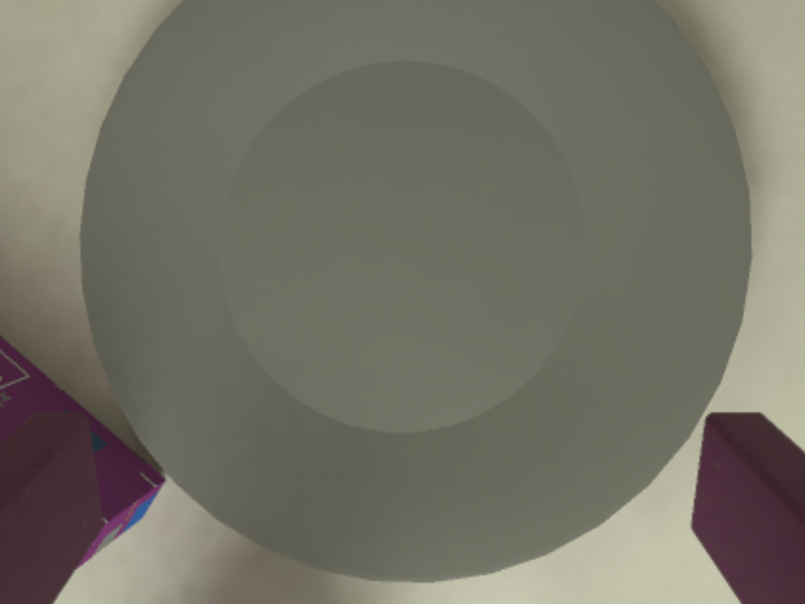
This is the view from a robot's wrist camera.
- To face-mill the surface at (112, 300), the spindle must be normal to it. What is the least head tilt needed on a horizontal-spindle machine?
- Approximately 74°
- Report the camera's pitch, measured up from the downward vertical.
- Approximately 9°
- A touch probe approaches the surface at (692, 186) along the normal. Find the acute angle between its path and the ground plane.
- Approximately 74°
